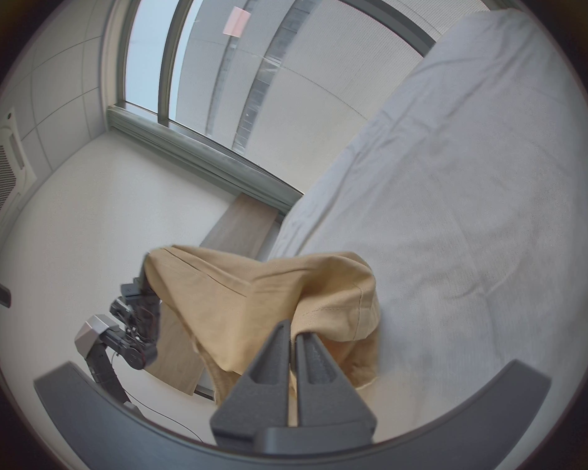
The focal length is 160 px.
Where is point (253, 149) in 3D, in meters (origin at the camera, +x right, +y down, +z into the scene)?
(-0.346, -0.737, 1.265)

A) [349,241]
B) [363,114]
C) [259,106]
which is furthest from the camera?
[259,106]

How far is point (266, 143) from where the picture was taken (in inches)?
47.42

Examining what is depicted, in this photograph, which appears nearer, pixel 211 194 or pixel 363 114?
pixel 363 114

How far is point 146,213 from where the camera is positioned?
987 mm

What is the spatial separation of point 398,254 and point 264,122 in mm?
1296

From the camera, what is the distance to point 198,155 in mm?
1163

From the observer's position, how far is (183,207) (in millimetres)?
1172

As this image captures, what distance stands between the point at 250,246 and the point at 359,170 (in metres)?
0.93

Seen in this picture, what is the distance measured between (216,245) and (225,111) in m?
1.08

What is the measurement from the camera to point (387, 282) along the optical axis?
205 millimetres

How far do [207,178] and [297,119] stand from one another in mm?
962

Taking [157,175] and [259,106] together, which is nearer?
[259,106]

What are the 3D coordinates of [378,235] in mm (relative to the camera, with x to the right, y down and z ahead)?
(153, 1, 274)

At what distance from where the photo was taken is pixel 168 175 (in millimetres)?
1225

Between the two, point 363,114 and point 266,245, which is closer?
point 363,114

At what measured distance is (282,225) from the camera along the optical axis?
138.1 cm

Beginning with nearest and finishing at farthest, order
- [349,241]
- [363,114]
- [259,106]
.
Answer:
[349,241] → [363,114] → [259,106]

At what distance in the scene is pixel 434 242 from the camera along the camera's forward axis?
6.40 inches

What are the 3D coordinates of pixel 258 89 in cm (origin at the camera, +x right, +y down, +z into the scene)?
(-25.0, -103.3, 89.2)

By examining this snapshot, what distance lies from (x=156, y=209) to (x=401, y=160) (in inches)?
60.68

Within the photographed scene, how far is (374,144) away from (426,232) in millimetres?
445

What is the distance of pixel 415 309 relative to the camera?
0.15m
